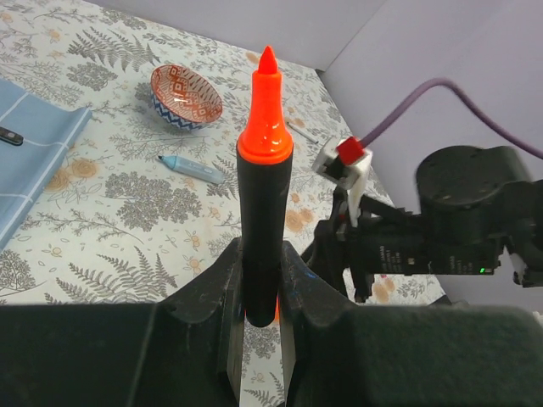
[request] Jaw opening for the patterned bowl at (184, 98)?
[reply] Roughly 113 millimeters.
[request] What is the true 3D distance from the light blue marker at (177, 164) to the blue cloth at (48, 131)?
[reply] Roughly 164 millimeters.
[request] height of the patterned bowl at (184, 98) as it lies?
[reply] Roughly 54 millimeters.
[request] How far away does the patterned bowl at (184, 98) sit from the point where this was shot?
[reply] Roughly 560 millimeters.
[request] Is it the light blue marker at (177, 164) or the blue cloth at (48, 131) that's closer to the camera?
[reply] The blue cloth.
